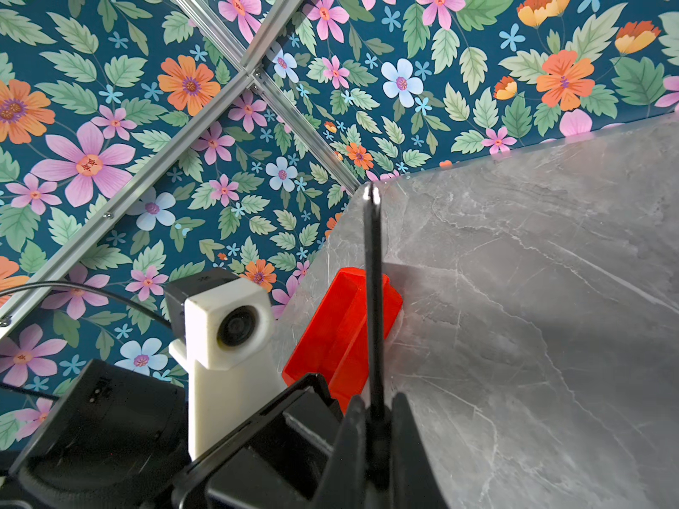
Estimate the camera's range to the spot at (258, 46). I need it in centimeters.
The depth is 61.3 cm.
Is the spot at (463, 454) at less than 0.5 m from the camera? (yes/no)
yes
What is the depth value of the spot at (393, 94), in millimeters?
548 mm from the camera.
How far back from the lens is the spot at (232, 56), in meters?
It's roughly 0.655 m from the lens.
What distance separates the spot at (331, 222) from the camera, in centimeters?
The depth is 88.4 cm.
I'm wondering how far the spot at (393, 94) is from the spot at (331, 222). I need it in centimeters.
They're about 41.3 cm apart.
